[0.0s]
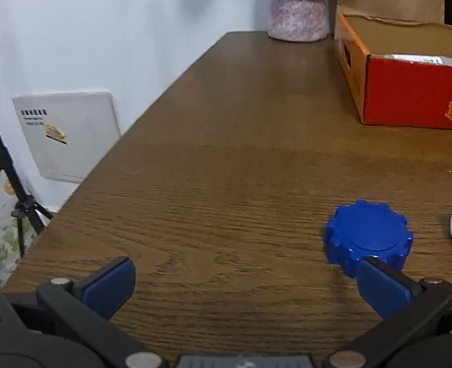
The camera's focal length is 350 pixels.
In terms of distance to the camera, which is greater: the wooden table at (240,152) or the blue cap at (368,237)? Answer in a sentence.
Depth comparison of the wooden table at (240,152) and the blue cap at (368,237): the farther is the wooden table.
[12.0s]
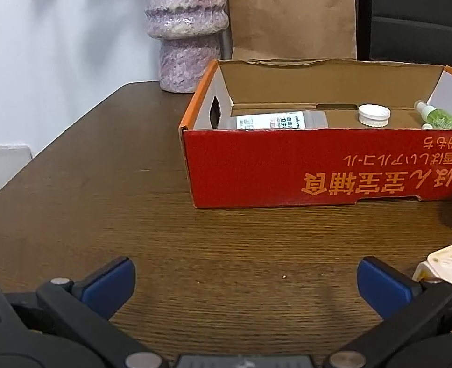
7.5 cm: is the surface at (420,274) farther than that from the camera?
yep
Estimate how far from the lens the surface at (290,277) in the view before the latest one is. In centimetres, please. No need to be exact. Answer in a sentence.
From the look of it, the surface at (290,277) in the view before the latest one is 19 cm from the camera.
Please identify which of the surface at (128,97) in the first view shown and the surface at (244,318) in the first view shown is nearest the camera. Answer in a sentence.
Comparing the surface at (128,97) in the first view shown with the surface at (244,318) in the first view shown, the nearer to the camera is the surface at (244,318) in the first view shown.
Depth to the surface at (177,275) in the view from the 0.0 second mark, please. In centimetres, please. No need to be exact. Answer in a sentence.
The camera depth at the surface at (177,275) in the view from the 0.0 second mark is 20 cm.
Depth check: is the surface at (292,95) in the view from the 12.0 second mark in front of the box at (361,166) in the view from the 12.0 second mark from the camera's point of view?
nope
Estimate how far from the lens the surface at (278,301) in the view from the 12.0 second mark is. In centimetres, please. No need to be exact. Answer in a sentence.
From where the picture was taken, the surface at (278,301) in the view from the 12.0 second mark is about 20 cm away.
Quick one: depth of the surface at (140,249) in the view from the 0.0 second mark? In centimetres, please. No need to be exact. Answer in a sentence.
The camera is separated from the surface at (140,249) in the view from the 0.0 second mark by 21 cm.
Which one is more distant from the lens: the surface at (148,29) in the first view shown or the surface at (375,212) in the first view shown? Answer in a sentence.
Checking the surface at (148,29) in the first view shown against the surface at (375,212) in the first view shown, the farther from the camera turns out to be the surface at (148,29) in the first view shown.
